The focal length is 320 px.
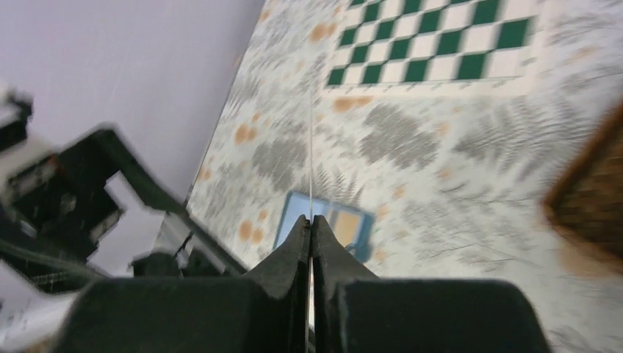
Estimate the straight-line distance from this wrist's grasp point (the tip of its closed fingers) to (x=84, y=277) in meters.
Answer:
0.239

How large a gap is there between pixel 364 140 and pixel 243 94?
381mm

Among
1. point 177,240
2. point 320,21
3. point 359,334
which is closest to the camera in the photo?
point 359,334

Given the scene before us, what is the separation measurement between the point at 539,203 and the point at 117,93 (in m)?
0.797

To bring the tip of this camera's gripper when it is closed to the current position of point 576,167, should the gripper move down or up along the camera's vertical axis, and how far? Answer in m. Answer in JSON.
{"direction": "up", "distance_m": 0.028}

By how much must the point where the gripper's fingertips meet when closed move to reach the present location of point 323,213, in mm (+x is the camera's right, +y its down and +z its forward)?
(15, 32, 332)

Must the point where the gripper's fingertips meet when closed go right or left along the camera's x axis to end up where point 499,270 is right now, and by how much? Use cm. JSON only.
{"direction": "right", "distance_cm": 19.0}

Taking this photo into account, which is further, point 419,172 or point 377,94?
point 377,94

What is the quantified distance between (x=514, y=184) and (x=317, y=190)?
0.900 feet

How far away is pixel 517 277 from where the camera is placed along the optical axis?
0.311 metres

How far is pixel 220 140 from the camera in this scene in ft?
2.473

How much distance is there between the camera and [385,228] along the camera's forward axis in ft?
1.370

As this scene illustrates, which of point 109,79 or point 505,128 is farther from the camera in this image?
point 109,79

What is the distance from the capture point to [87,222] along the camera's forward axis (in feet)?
1.048

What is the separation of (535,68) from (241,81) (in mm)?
597

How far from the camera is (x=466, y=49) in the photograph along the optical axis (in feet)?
1.307

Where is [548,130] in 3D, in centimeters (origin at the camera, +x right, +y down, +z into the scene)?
(23.9, -5.1, 32.1)

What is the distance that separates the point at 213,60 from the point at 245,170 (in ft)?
1.159

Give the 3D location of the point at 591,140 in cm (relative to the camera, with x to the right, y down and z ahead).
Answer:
(20.5, -3.0, 23.2)

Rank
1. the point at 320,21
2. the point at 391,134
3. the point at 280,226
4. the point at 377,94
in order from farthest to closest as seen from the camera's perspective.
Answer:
the point at 320,21, the point at 280,226, the point at 377,94, the point at 391,134

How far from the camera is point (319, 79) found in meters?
0.571

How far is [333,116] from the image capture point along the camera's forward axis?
0.527 metres

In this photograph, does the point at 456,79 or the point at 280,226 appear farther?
the point at 280,226

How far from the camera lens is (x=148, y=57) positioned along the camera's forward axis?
72.1cm

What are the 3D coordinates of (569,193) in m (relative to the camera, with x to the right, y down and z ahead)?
(0.233, 0.012, 0.287)

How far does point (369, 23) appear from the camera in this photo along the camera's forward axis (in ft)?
1.704

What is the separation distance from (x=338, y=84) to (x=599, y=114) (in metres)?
0.345
